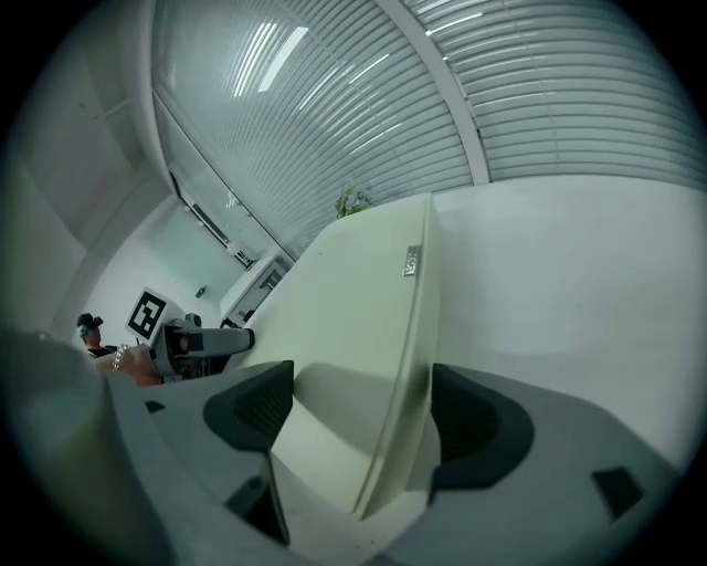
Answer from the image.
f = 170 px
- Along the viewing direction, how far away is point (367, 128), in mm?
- Roughly 318 millimeters.
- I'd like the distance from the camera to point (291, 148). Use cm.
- Its depth is about 44.9 centimeters.
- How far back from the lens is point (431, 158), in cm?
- 30.9 centimeters.
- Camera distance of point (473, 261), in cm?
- Its depth is about 18.3 centimeters.
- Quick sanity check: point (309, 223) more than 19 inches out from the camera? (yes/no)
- Yes
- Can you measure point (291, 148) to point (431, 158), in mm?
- I'd say 442 millimeters.
